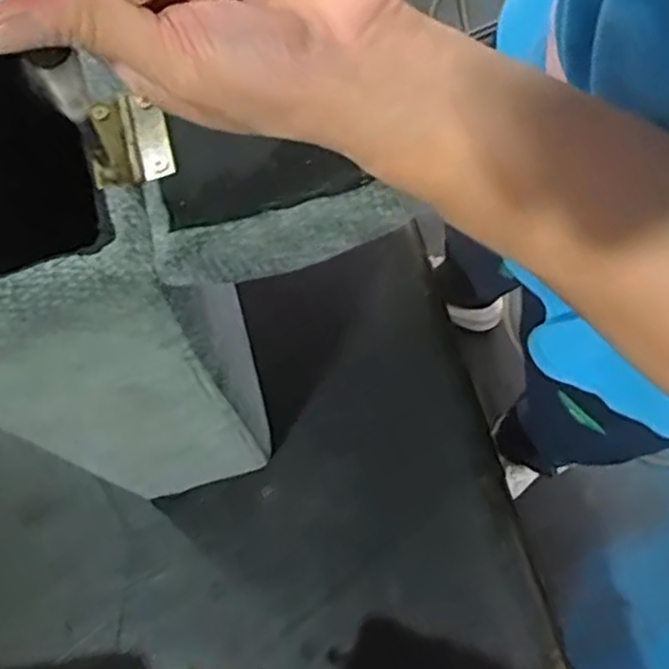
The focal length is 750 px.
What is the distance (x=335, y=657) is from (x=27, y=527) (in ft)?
1.072

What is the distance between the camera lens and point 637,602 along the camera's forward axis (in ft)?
3.557

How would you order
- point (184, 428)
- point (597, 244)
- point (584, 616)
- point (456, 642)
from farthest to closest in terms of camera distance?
point (584, 616), point (456, 642), point (184, 428), point (597, 244)

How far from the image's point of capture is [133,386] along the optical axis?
17.51 inches

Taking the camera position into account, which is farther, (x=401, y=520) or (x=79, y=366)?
(x=401, y=520)

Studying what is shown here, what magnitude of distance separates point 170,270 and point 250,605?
49.0 centimetres

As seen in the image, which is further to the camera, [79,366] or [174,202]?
[79,366]

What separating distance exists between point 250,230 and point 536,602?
1.758 ft

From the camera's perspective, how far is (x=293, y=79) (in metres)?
0.248

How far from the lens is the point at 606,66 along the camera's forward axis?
282mm

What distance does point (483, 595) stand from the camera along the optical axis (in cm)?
72.4

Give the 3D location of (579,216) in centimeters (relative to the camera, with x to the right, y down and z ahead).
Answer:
(8.4, -4.1, 24.9)

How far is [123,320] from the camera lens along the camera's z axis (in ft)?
1.193

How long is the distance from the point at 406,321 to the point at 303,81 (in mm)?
576

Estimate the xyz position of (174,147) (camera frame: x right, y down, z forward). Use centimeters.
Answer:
(-7.5, -8.9, 36.1)

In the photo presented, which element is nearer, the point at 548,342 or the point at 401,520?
the point at 548,342

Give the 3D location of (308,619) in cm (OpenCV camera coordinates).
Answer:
(-2.4, 27.4, 72.7)

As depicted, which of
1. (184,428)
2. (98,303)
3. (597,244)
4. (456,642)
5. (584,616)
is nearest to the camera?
(597,244)

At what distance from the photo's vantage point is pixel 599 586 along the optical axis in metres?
1.089

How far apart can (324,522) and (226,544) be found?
9.8 centimetres

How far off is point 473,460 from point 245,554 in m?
0.250

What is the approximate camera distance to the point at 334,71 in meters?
0.250

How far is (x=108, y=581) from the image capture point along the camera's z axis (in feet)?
2.459
